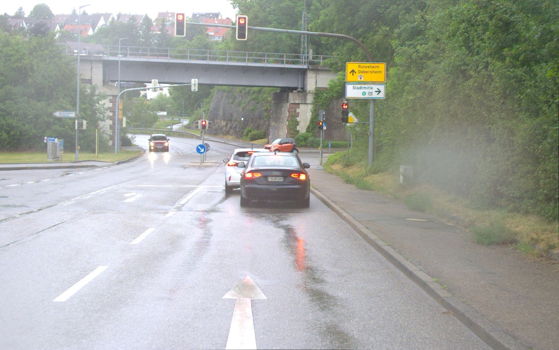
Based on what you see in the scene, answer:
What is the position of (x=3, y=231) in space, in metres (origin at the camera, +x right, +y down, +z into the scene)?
(-4.84, 1.05, 17.63)

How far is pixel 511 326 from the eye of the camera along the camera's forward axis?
27.4 feet

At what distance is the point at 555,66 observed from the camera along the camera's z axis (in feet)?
56.8

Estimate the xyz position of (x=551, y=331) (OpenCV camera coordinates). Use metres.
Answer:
(2.26, 1.31, 8.23)

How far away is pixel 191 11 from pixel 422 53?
11004 mm

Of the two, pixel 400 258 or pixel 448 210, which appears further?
pixel 448 210

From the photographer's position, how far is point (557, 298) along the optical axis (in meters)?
10.3

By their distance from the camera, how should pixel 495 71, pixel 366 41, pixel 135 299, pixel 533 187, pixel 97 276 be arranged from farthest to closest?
pixel 366 41
pixel 495 71
pixel 533 187
pixel 97 276
pixel 135 299

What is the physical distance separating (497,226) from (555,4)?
4.98 metres

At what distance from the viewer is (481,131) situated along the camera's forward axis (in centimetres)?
2316

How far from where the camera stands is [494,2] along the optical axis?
1942cm

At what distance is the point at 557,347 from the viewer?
7.49 meters

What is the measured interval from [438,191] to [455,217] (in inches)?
245

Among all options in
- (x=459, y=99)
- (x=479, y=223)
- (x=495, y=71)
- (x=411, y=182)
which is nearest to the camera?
(x=479, y=223)

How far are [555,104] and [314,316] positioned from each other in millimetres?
9554

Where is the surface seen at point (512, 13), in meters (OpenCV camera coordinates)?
(4.77, -3.18, 20.27)

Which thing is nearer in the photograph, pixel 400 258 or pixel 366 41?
pixel 400 258

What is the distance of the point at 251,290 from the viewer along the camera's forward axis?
36.3 feet

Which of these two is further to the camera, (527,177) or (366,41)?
(366,41)

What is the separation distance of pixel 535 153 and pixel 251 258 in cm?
651

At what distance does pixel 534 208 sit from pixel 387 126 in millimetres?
25679

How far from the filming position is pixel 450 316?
935cm

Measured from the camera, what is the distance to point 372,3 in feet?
182
